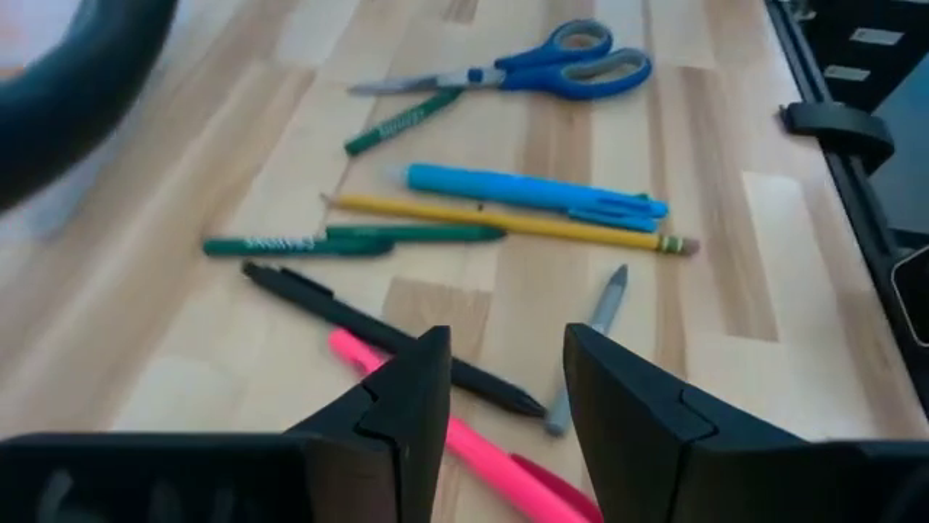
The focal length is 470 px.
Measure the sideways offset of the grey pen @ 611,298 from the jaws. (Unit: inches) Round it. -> To line the gripper up with the grey pen @ 611,298, it needs to move 2 inches right.
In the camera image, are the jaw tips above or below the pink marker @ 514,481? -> In the camera image, the jaw tips are above the pink marker @ 514,481.
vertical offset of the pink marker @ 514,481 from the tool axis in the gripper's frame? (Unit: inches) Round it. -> The up/down offset of the pink marker @ 514,481 from the tool axis, in the end effector's frame, is 3 inches down.
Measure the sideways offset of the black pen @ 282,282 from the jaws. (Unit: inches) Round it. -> To line the gripper up with the black pen @ 282,282, it needs to move 4 inches left.
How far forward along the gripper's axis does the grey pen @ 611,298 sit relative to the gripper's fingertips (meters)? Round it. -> Ignoring sideways offset, the grey pen @ 611,298 is ahead of the fingertips along the gripper's axis by 0.10 meters.
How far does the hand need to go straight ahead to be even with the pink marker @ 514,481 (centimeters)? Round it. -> The approach depth from the fingertips to the pink marker @ 514,481 is about 3 centimeters.
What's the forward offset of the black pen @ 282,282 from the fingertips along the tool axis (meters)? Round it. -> Along the tool axis, the black pen @ 282,282 sits beyond the tool tip by 0.10 meters.
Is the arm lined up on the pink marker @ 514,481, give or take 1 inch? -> no
